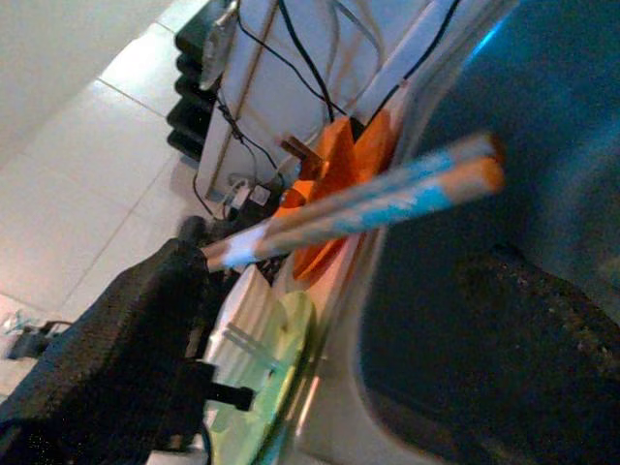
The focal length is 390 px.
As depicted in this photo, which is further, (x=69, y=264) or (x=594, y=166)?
(x=69, y=264)

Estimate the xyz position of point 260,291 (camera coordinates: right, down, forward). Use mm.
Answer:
(-47, 60, 370)

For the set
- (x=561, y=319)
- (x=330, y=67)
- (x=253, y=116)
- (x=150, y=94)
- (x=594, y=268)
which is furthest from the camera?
(x=150, y=94)

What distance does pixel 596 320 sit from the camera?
65mm

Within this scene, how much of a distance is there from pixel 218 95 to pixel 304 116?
0.479 feet

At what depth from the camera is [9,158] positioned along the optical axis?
32.63 inches

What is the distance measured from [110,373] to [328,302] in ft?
0.990

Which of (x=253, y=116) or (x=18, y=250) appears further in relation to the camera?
(x=18, y=250)

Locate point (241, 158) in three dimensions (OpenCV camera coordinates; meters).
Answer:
(-0.138, -0.140, 0.795)

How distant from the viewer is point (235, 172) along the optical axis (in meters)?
0.848

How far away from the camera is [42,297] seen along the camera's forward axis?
0.758m

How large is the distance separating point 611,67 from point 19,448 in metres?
0.424

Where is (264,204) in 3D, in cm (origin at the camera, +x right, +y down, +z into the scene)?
(-8.8, -4.5, 77.7)

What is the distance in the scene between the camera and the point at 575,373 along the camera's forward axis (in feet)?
0.212

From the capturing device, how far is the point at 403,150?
38.3 centimetres

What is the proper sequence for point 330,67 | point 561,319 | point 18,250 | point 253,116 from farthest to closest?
1. point 18,250
2. point 253,116
3. point 330,67
4. point 561,319

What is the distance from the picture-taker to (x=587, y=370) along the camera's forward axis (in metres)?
0.062

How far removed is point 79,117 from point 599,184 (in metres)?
1.001

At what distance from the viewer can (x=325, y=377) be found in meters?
0.284

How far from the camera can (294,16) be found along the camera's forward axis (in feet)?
1.560

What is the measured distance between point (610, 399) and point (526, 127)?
36.5cm

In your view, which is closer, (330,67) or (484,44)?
(484,44)

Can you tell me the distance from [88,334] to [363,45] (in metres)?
0.504
